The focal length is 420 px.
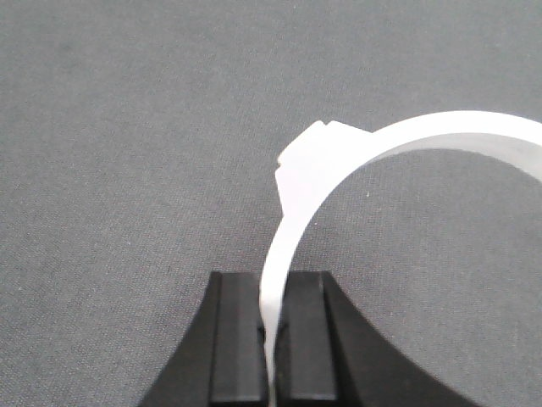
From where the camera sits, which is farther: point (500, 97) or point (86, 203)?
point (500, 97)

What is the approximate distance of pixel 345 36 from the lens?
0.465m

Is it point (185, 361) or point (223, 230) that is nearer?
point (185, 361)

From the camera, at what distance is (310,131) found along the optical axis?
143 millimetres

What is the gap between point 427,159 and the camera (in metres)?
0.396

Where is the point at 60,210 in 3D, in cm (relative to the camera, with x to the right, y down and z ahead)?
(-16.8, 1.6, 34.0)

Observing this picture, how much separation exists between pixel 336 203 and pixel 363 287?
0.245 feet

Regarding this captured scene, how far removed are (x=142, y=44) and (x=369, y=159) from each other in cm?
38.6

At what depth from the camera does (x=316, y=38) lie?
46.0 cm

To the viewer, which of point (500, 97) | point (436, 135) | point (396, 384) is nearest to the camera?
point (396, 384)

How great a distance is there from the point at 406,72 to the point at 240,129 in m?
0.192

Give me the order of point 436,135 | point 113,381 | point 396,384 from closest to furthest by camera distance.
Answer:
point 396,384, point 436,135, point 113,381

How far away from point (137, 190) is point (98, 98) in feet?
0.349

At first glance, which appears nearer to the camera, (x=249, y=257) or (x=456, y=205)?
(x=249, y=257)

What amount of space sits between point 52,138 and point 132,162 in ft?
0.240

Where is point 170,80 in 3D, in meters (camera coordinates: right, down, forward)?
(-0.097, -0.109, 0.415)

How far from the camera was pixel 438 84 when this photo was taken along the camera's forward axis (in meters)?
0.442

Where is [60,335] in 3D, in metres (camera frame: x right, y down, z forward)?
(-0.146, 0.101, 0.297)

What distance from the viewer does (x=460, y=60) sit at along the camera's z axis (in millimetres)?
462

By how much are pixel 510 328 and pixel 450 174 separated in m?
0.138

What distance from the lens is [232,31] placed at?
45.3 cm

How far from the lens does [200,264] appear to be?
0.330m

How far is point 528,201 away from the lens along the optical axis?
0.383 meters
